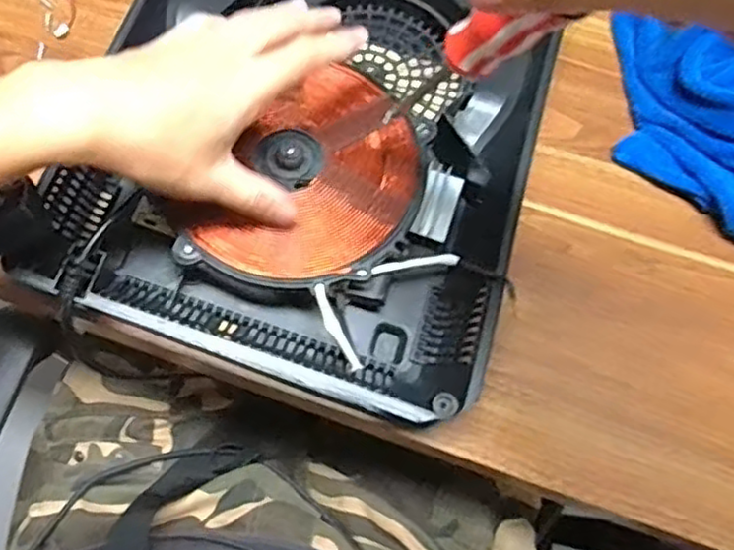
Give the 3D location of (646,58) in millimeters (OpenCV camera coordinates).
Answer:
(190, -153, 528)

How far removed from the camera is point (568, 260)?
478 millimetres

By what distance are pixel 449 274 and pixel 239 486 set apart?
0.791ft

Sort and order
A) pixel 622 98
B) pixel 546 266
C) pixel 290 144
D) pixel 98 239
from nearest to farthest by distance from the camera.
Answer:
pixel 98 239 → pixel 290 144 → pixel 546 266 → pixel 622 98

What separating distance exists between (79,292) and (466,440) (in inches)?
9.46

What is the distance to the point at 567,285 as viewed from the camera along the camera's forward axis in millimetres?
472

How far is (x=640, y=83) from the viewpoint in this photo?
1.728 feet

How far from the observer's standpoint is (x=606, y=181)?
503 millimetres

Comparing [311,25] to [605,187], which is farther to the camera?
[605,187]

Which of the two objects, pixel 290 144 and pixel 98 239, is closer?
pixel 98 239

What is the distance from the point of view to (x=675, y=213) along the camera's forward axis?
0.50 metres

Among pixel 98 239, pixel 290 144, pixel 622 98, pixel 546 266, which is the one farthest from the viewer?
pixel 622 98

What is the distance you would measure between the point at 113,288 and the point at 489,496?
0.34 meters

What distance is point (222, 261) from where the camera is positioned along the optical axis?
1.266 ft

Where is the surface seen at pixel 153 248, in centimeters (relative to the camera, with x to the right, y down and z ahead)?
(-13.7, -1.7, 42.2)

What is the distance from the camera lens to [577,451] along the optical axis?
44.0cm

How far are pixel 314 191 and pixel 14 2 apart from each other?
0.954ft

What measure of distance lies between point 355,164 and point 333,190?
21 millimetres

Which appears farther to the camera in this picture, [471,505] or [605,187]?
[471,505]

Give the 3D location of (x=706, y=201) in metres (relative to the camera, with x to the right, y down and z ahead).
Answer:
(0.214, -0.049, 0.500)

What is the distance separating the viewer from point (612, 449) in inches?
17.46

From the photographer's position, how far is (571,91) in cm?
53.3
